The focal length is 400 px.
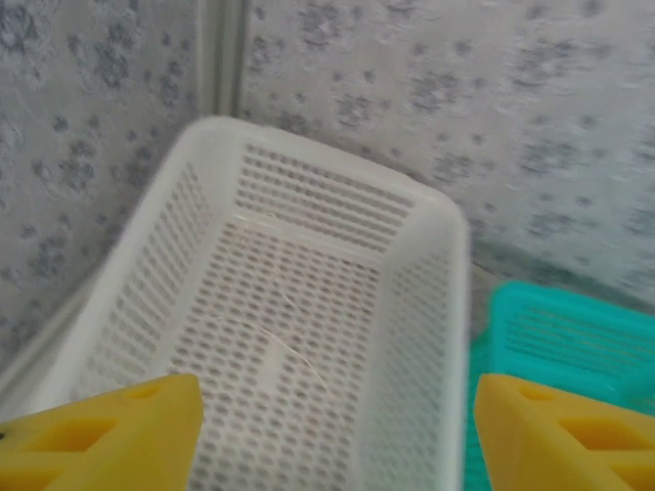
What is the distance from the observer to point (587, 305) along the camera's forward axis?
1.219 ft

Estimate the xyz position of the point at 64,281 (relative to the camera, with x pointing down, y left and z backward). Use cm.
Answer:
(3.3, 24.9, -37.0)

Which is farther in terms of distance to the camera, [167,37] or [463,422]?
[167,37]

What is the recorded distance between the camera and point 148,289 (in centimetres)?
30.9

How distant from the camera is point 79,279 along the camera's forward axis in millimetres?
392

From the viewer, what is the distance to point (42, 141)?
261 mm

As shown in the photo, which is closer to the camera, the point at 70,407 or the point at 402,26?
the point at 70,407

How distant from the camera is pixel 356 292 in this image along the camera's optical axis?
0.42 m

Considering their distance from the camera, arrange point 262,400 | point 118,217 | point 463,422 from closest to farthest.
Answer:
point 463,422 < point 262,400 < point 118,217

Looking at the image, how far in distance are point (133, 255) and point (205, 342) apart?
4.51 inches

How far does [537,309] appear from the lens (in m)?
0.38

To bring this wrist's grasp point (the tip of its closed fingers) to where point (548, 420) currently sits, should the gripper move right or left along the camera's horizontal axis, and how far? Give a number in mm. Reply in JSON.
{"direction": "right", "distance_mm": 36}

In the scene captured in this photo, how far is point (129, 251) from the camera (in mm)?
277

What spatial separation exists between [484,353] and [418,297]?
3.01 inches

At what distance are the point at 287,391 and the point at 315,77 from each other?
29.9 centimetres

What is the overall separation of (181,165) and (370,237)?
7.84 inches

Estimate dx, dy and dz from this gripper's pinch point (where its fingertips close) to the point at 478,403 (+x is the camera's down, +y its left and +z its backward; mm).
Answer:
(2, -33, 0)

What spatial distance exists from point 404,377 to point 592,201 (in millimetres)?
238

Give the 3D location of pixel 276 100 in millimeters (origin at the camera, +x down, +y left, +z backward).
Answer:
(-159, 61, -439)

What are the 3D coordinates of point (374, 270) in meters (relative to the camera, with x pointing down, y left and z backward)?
(0.027, -0.045, -0.440)

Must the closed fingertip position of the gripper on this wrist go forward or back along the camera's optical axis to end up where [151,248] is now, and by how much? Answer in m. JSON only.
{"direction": "forward", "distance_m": 0.207}

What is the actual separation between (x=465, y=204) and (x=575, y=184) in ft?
0.35

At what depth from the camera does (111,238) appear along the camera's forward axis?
40.7 centimetres

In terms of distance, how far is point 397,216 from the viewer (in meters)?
0.40

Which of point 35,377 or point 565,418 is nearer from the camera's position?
point 565,418

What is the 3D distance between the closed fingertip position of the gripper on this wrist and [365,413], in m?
0.30

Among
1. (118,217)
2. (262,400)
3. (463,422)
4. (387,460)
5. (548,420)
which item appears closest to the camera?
(548,420)
